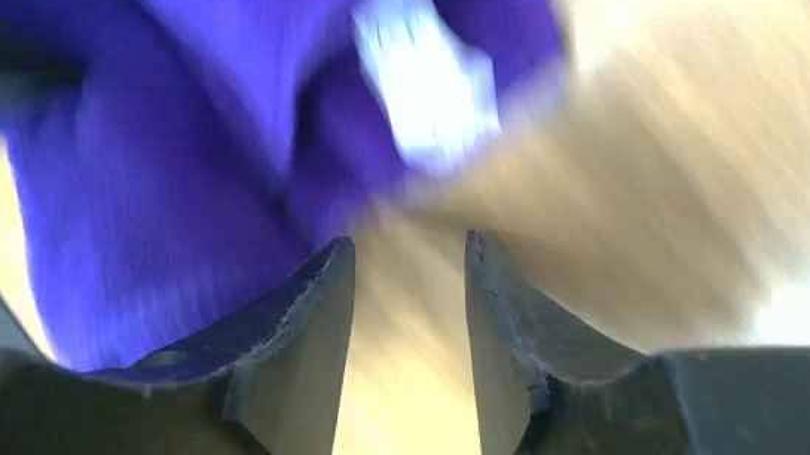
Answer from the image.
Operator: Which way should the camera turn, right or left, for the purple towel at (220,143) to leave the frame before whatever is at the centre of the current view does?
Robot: Right
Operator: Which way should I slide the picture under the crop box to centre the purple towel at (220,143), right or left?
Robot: Right
